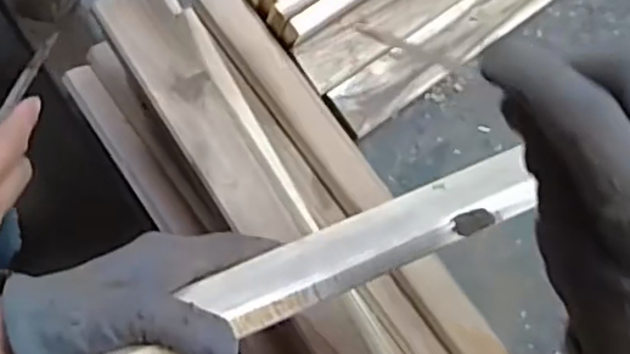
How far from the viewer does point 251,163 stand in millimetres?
528

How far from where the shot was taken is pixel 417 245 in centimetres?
37.8

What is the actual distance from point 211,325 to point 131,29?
266 mm

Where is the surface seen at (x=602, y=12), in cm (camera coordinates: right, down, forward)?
(28.8, -16.6, 75.6)

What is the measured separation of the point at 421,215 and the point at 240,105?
22.7 centimetres

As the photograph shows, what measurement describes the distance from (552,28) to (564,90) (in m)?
0.547

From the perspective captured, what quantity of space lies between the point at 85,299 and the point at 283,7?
0.366 m

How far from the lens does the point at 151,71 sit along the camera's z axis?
510 millimetres

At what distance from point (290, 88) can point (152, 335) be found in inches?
13.81

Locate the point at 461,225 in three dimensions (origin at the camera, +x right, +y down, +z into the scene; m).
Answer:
(0.077, 0.026, 0.390)

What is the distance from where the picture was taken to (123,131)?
597mm

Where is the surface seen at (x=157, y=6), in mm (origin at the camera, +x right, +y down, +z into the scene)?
(-118, -127, 529)

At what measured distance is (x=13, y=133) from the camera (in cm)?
37.8

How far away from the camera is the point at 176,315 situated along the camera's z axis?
1.077ft

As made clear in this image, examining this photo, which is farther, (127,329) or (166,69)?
(166,69)

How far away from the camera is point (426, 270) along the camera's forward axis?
64.1cm

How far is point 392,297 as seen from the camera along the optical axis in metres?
0.635

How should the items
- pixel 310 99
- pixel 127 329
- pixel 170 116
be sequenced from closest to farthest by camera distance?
pixel 127 329 < pixel 170 116 < pixel 310 99

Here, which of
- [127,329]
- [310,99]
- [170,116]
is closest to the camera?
[127,329]

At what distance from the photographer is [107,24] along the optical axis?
509mm

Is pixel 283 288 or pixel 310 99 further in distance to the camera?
pixel 310 99

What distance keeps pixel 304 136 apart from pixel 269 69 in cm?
6.7
